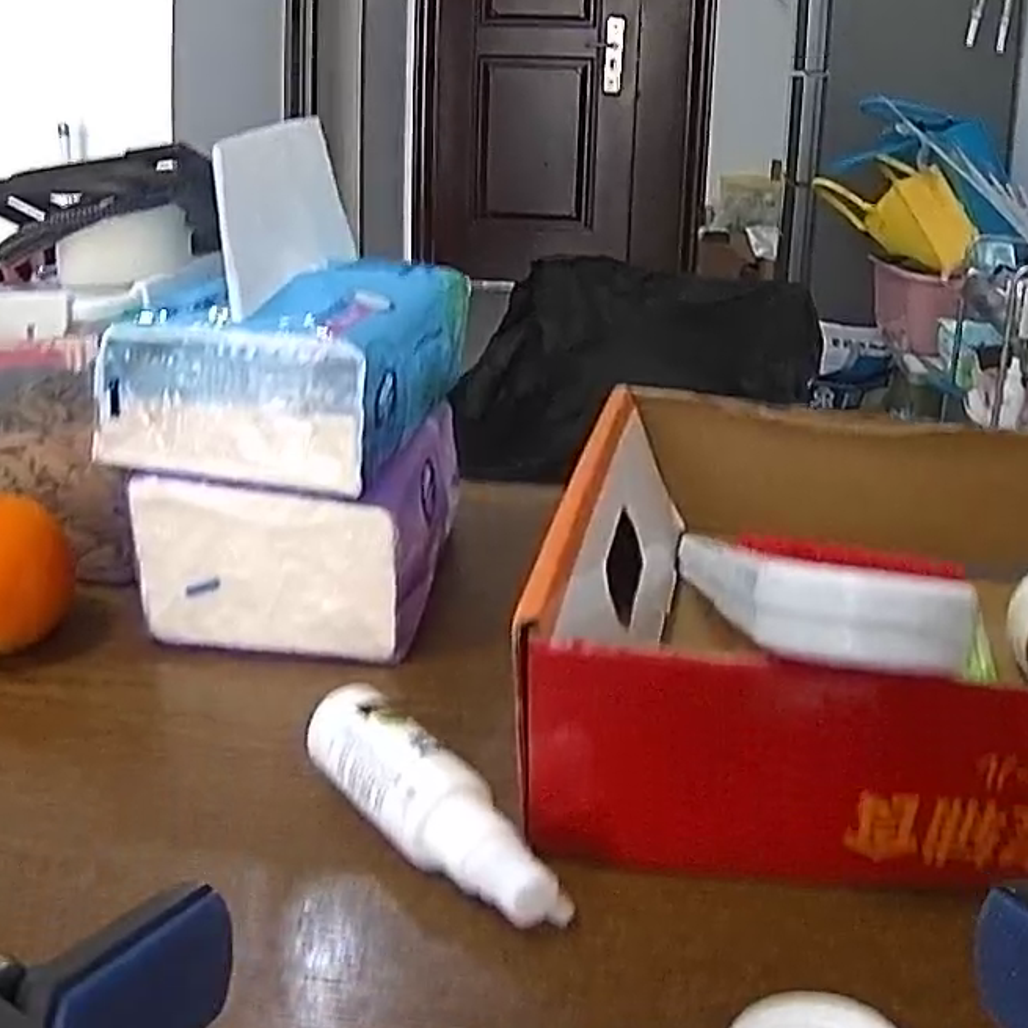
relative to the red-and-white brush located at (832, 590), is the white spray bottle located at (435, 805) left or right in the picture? Left
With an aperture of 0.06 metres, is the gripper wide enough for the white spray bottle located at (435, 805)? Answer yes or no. Yes
